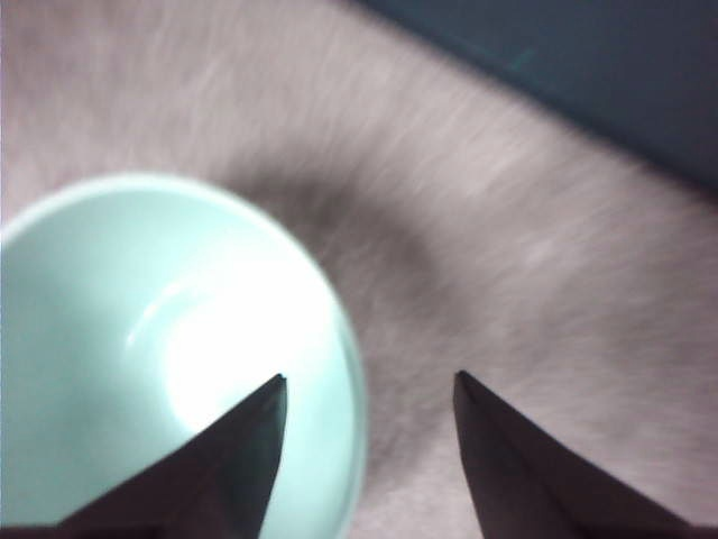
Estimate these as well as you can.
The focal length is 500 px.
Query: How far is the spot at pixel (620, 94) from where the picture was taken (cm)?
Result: 15.9 cm
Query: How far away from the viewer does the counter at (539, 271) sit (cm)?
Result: 16.5 cm
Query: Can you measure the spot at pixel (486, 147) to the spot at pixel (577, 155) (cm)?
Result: 2.9 cm
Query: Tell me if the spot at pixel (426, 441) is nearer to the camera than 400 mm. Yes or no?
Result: yes
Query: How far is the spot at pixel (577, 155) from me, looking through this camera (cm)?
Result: 16.4 cm
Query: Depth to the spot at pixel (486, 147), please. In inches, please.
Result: 6.6 in
